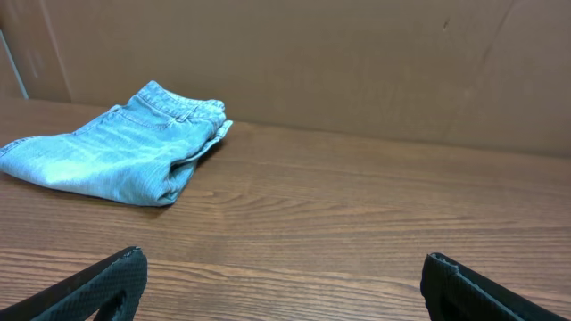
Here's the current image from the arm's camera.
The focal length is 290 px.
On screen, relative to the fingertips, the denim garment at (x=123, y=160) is higher.
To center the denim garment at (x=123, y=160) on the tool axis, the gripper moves 213 mm to the left and 93 mm down.
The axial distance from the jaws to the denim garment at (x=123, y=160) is 267 mm.
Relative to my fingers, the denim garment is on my left.
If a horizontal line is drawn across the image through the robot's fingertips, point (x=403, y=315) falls below it.
